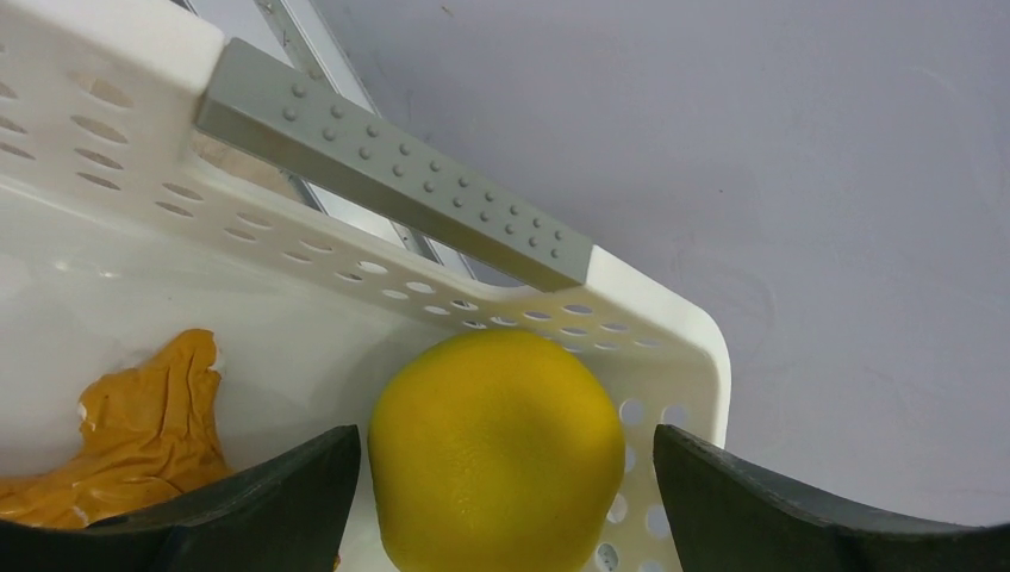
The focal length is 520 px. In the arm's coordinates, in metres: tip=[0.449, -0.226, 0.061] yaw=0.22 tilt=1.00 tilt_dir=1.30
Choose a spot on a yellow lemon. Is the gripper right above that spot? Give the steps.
Yellow lemon: pixel (497, 435)
Going straight down, the gripper lands at: (505, 420)
Offset right in the picture: about -0.013 m
Offset up in the picture: about -0.001 m
Picture right, in the arm's axes = (cos(yaw), sin(yaw)) = (cos(0.22), sin(0.22)) = (0.976, 0.218)
Picture up, in the arm's axes = (-sin(yaw), cos(yaw)) = (-0.218, 0.976)
Move = offset right * picture right + offset up * picture up = -0.013 * (0.976, 0.218) + (-0.001) * (-0.218, 0.976) = (-0.012, -0.004) m
Target = tip + move = (0.449, -0.226) + (-0.012, -0.004) = (0.437, -0.230) m
Length of the move = sqrt((-0.012)^2 + (-0.004)^2) = 0.013 m
Lined up (within 0.02 m)? 0.013 < 0.02, so yes
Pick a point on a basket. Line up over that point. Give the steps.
Basket: pixel (357, 268)
Going straight down, the gripper lands at: (505, 420)
Offset right in the picture: about -0.040 m
Offset up in the picture: about 0.041 m
Picture right, in the arm's axes = (cos(yaw), sin(yaw)) = (cos(0.22), sin(0.22)) = (0.976, 0.218)
Picture up, in the arm's axes = (-sin(yaw), cos(yaw)) = (-0.218, 0.976)
Move = offset right * picture right + offset up * picture up = -0.040 * (0.976, 0.218) + 0.041 * (-0.218, 0.976) = (-0.048, 0.031) m
Target = tip + move = (0.449, -0.226) + (-0.048, 0.031) = (0.401, -0.195) m
Length of the move = sqrt((-0.048)^2 + 0.031^2) = 0.057 m
Lined up to begin with (within 0.02 m)? 0.057 >= 0.02, so no
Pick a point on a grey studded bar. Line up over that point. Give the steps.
Grey studded bar: pixel (393, 167)
Going straight down, the gripper lands at: (505, 420)
Offset right in the picture: about -0.052 m
Offset up in the picture: about 0.053 m
Picture right, in the arm's axes = (cos(yaw), sin(yaw)) = (cos(0.22), sin(0.22)) = (0.976, 0.218)
Picture up, in the arm's axes = (-sin(yaw), cos(yaw)) = (-0.218, 0.976)
Move = offset right * picture right + offset up * picture up = -0.052 * (0.976, 0.218) + 0.053 * (-0.218, 0.976) = (-0.062, 0.040) m
Target = tip + move = (0.449, -0.226) + (-0.062, 0.040) = (0.387, -0.186) m
Length of the move = sqrt((-0.062)^2 + 0.040^2) = 0.074 m
Lined up to begin with (within 0.02 m)? 0.074 >= 0.02, so no
